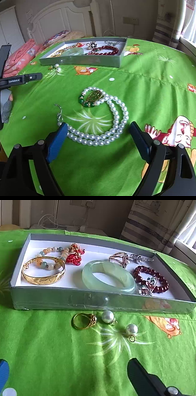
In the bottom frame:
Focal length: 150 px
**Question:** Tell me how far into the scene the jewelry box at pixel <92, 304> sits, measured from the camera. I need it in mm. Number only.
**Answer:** 160

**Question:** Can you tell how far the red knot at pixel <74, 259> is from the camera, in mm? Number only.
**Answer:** 236

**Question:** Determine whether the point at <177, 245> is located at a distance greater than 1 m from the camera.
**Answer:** no

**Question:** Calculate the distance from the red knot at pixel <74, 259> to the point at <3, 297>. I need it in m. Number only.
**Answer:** 0.130

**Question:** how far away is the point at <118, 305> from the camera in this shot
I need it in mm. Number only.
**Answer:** 171

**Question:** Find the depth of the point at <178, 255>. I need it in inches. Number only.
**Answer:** 24.2

